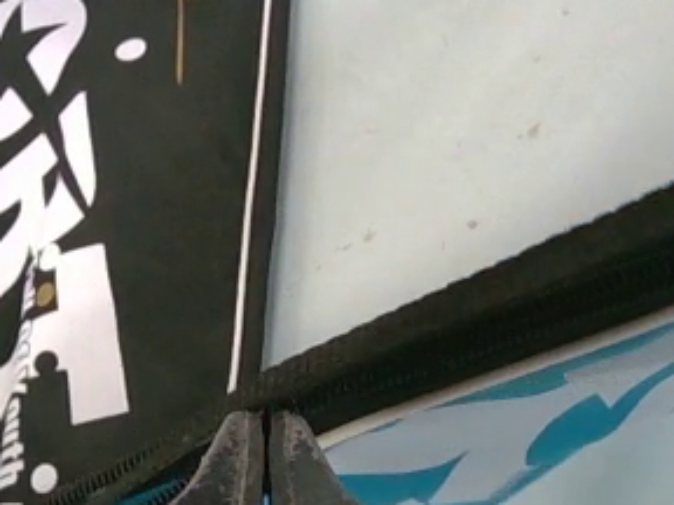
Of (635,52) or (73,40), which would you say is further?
(73,40)

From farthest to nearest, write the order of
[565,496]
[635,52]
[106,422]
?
[635,52] → [106,422] → [565,496]

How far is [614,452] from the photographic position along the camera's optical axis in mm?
338

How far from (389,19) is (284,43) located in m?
0.054

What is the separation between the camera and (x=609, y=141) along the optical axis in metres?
0.399

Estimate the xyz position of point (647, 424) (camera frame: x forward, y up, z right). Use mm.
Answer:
(338, -63, 113)

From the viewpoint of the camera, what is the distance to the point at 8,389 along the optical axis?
0.412 meters

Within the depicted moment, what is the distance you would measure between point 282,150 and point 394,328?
1.001 ft

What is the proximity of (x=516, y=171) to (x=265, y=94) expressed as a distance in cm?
12.6

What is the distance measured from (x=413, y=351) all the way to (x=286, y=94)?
0.330 m

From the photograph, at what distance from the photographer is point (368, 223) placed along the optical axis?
41.9 centimetres

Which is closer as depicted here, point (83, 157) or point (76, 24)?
point (83, 157)

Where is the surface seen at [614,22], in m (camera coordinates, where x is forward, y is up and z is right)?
(0.426, 0.102, 0.123)

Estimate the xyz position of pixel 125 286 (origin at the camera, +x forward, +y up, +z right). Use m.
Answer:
(0.403, -0.015, -0.094)

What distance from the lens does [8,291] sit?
0.445m

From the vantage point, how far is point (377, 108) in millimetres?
446

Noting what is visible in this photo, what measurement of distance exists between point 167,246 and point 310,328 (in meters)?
0.074

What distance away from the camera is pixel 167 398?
37.7cm

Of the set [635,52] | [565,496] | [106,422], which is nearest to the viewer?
[565,496]

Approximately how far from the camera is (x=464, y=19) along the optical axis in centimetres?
45.4

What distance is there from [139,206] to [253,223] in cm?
5.4

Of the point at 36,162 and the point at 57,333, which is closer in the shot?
the point at 57,333

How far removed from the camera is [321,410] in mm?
158
